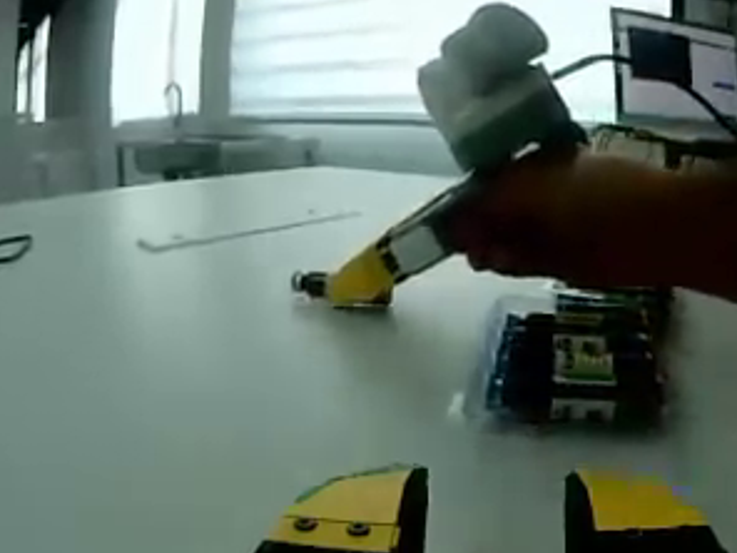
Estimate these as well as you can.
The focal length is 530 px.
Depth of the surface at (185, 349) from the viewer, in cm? 32.3 cm
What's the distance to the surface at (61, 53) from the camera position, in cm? 447.7 cm
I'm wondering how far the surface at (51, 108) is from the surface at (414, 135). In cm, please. 467.2 cm
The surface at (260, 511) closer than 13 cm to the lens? no
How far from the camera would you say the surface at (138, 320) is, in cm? 37.9 cm
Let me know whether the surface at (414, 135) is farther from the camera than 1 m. yes
